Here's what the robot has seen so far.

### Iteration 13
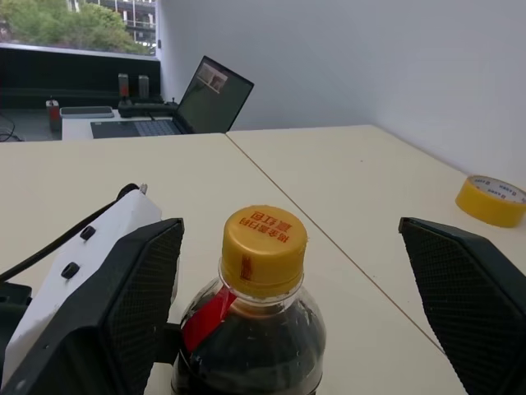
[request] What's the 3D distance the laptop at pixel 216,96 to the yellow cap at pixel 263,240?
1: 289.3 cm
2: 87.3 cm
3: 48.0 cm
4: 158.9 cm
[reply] 2
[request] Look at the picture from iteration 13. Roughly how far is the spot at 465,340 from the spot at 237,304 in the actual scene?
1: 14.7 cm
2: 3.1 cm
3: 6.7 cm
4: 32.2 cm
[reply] 3
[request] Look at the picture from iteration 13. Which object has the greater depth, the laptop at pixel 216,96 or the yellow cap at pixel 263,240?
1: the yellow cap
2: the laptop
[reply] 2

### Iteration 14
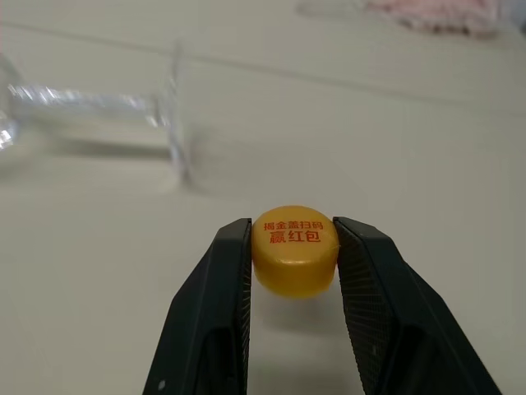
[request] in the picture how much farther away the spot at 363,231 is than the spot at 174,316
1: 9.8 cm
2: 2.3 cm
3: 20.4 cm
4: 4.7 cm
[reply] 2
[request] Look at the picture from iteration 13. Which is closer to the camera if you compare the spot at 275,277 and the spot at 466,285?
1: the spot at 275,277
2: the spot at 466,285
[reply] 2
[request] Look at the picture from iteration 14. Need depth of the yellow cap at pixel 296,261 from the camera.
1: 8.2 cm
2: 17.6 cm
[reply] 1
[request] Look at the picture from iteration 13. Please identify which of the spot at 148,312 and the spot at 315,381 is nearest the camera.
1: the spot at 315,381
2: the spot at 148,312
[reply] 2
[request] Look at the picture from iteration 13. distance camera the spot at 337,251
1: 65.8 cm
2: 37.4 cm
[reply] 2
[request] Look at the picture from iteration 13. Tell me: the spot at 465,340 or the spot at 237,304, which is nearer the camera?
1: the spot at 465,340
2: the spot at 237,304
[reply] 1
